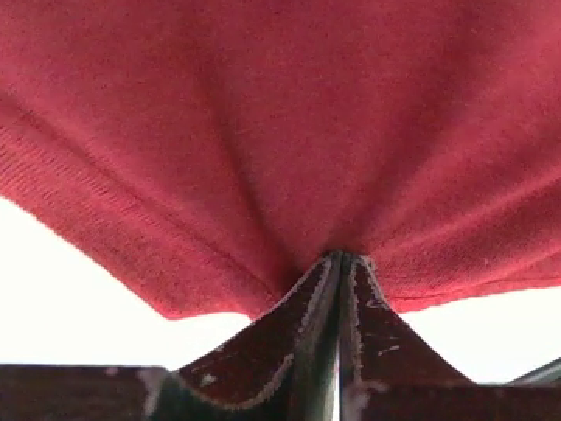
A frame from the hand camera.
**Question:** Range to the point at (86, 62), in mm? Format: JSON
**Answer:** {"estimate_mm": 110}

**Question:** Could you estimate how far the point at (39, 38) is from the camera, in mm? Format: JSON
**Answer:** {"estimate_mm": 106}

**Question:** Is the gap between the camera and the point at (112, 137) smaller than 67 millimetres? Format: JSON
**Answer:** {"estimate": false}

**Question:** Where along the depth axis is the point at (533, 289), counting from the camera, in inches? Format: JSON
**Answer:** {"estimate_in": 7.0}

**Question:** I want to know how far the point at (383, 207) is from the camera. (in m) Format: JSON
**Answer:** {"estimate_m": 0.134}

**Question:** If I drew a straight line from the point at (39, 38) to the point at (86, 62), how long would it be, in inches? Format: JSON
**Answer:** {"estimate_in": 0.3}

